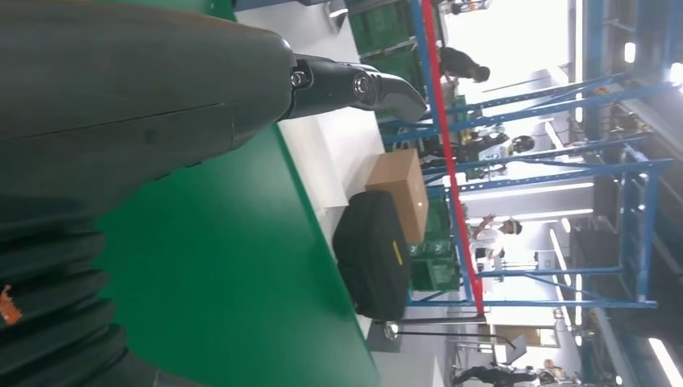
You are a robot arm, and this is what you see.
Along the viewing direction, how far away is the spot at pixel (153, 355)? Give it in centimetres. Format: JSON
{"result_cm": 34.1}
